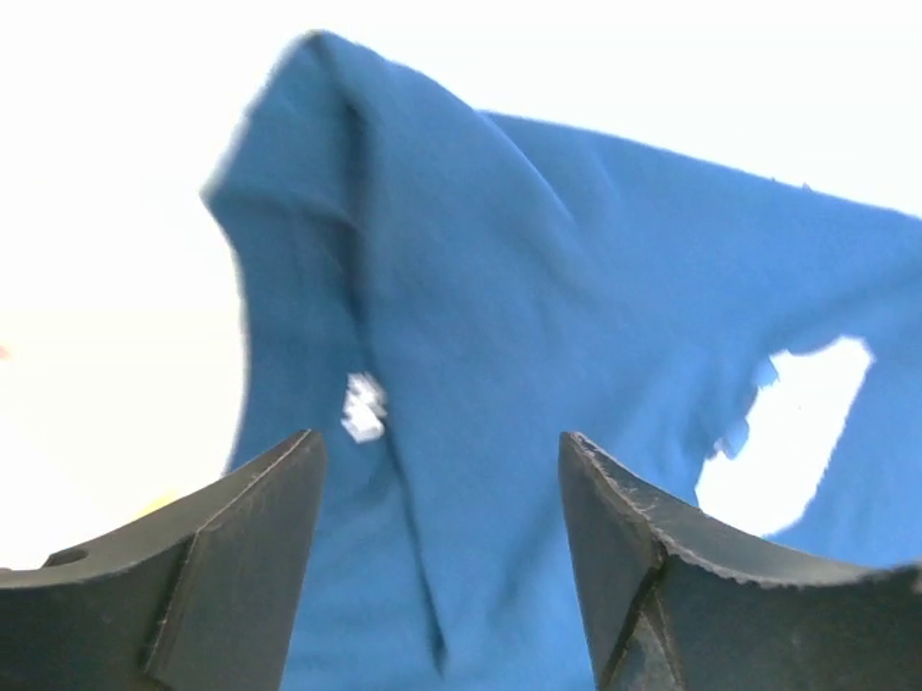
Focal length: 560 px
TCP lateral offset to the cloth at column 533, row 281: right by 34 millimeters
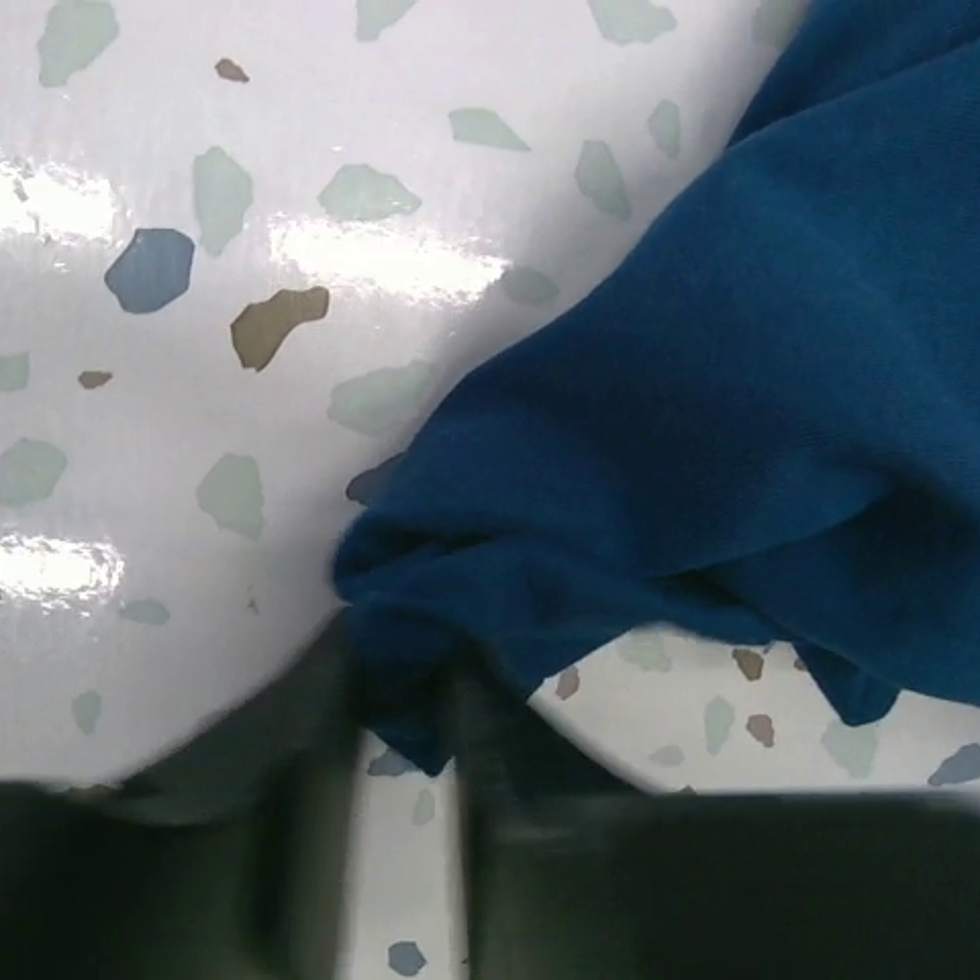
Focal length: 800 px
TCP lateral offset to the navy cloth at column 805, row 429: right by 59 millimeters
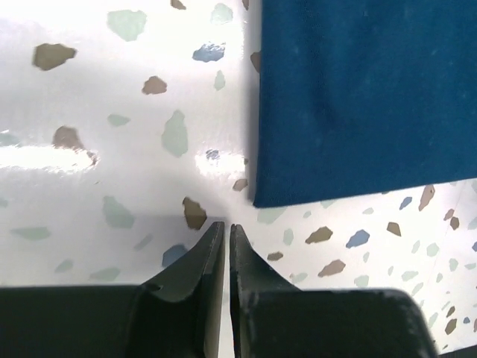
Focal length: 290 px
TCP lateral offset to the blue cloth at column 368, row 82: right by 72 millimeters
